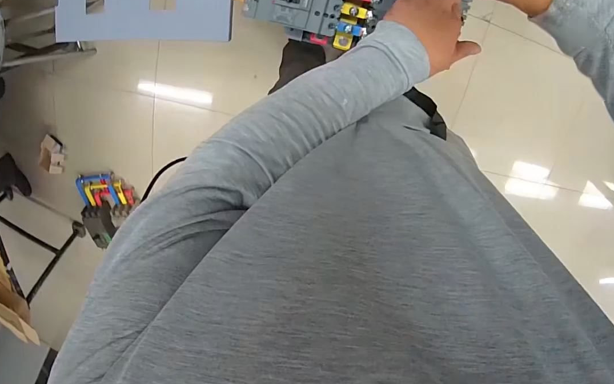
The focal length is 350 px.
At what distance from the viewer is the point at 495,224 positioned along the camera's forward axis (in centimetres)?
22.2

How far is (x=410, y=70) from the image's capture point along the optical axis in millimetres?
330

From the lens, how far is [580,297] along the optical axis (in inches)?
7.12

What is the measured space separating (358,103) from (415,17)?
4.59 inches

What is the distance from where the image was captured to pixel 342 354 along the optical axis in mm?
153

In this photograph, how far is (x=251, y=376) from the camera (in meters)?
0.15

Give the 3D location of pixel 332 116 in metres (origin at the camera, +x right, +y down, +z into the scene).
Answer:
(0.023, -0.069, 0.319)

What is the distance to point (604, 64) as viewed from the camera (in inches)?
5.28

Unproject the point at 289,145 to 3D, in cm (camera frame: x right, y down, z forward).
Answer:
(-1.5, -4.0, 30.6)

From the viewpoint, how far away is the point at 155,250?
216mm

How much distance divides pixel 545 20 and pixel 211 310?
0.24 m

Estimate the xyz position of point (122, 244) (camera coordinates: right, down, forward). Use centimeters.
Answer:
(-13.3, 4.1, 22.7)

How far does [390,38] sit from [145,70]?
1198mm

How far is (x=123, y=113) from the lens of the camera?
4.378ft

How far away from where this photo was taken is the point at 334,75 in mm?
319
